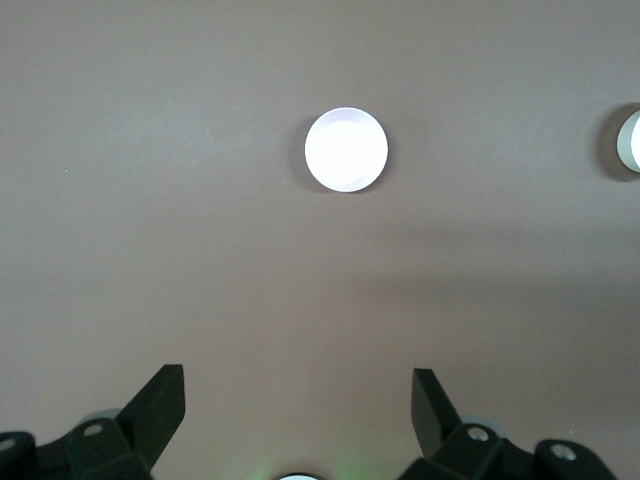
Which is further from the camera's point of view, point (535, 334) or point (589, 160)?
point (535, 334)

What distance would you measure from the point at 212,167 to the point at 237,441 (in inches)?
19.03

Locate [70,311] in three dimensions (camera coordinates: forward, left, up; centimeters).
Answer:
(65.4, 43.0, -11.4)

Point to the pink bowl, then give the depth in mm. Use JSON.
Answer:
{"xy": [346, 150], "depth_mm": 601}

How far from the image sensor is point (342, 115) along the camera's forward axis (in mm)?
578

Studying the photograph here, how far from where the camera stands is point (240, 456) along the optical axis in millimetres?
697

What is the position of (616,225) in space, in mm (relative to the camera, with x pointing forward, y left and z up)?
(624, -477, 31)

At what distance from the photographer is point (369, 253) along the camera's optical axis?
0.635m

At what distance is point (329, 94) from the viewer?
595mm

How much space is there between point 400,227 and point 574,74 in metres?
0.350

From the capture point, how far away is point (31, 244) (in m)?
0.635

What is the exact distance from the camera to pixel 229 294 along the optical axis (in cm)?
64.7

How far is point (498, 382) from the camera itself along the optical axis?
2.196 ft

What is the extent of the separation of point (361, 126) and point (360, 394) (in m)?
0.449

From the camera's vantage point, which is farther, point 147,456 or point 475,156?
point 475,156

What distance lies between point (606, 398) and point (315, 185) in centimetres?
62.6

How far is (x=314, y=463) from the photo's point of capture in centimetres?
69.9
